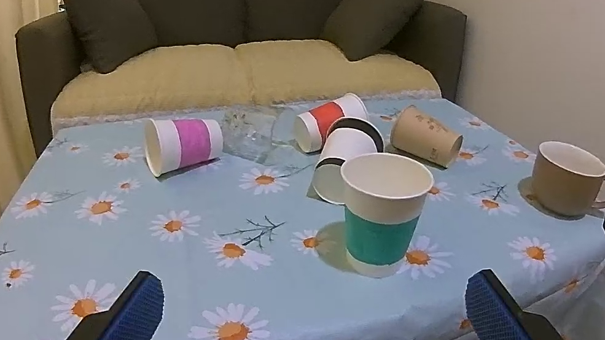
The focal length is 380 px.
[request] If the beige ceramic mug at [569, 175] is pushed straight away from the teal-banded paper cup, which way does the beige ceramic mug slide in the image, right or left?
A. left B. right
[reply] B
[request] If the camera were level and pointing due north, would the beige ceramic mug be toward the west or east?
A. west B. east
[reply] B
